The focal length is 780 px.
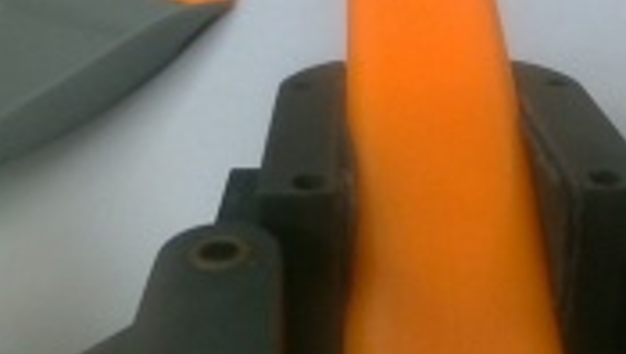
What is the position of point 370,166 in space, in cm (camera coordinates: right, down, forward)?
(0.7, -0.1, 8.8)

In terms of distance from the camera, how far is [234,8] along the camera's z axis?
31.8 centimetres

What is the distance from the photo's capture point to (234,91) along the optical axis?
0.284 m

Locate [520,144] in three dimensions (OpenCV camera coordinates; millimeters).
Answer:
(24, -4, 89)

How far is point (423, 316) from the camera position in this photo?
0.257 ft

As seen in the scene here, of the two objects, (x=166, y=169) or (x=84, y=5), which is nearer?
(x=166, y=169)

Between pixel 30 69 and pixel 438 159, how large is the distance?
0.962 ft

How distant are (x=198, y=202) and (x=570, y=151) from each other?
0.184m

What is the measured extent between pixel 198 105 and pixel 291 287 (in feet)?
0.695

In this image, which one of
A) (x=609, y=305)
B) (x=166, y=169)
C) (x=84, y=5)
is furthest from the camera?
(x=84, y=5)

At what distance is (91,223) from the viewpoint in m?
0.268

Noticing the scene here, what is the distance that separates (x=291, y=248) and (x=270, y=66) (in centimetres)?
21.1

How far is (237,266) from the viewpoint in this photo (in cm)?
7.1

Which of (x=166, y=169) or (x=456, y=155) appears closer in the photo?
(x=456, y=155)

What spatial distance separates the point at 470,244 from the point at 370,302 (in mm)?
12

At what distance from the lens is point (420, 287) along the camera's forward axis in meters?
0.080

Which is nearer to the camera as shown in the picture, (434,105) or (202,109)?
(434,105)

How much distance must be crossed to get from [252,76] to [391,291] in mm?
213

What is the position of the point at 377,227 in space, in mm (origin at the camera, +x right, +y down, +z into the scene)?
(7, 5, 84)

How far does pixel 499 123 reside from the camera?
3.47 inches

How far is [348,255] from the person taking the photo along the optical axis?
3.30 inches

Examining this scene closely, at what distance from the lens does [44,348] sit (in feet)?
0.789

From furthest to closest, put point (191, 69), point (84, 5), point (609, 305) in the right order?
point (84, 5), point (191, 69), point (609, 305)
